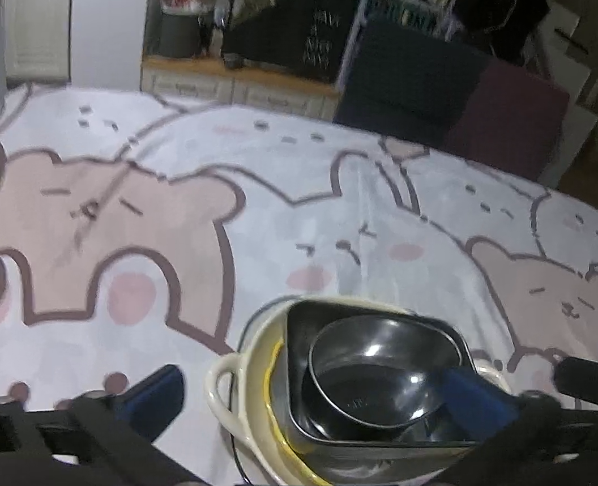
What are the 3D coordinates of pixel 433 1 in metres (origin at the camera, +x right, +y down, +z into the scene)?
(0.689, -1.287, 1.893)

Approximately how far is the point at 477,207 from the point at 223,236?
1.289ft

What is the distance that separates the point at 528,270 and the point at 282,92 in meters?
1.845

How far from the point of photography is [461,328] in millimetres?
421

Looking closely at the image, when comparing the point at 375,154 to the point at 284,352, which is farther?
the point at 375,154

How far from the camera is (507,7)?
1.668 metres

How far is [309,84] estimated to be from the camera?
213.0 cm

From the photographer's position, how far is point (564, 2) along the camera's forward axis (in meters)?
1.637

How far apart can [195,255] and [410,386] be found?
0.243 metres

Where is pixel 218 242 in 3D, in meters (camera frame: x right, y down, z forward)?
(-0.083, -0.001, 0.434)

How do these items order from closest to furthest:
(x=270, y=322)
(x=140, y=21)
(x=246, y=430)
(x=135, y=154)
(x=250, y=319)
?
1. (x=246, y=430)
2. (x=270, y=322)
3. (x=250, y=319)
4. (x=135, y=154)
5. (x=140, y=21)

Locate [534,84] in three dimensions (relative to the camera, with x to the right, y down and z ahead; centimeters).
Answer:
(117.3, -82.5, 179.7)

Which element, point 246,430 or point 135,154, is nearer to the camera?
point 246,430

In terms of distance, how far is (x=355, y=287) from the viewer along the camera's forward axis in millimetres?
431

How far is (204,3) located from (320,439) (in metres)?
2.289

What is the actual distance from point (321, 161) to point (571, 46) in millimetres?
2115

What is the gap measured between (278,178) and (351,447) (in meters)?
0.391

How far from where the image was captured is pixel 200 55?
2.097 m

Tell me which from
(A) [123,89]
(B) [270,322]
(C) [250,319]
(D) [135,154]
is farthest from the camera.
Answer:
(A) [123,89]

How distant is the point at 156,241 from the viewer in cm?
41.5

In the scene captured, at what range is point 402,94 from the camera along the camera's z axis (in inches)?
48.84

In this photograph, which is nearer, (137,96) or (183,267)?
(183,267)

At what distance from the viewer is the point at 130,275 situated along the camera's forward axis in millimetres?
375
